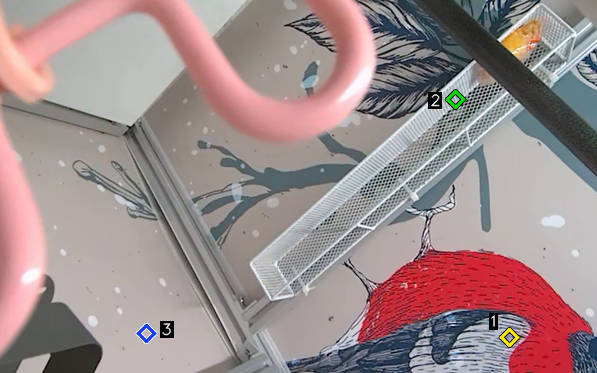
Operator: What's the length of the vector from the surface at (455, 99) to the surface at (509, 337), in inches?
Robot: The surface at (455, 99) and the surface at (509, 337) are 10.8 in apart.
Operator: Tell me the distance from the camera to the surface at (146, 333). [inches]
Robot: The distance between the lens and the surface at (146, 333) is 23.5 in.
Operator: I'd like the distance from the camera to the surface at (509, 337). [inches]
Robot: The image puts the surface at (509, 337) at a depth of 24.0 in.
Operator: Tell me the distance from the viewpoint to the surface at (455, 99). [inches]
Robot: The estimated depth of the surface at (455, 99) from the camera is 23.2 in.
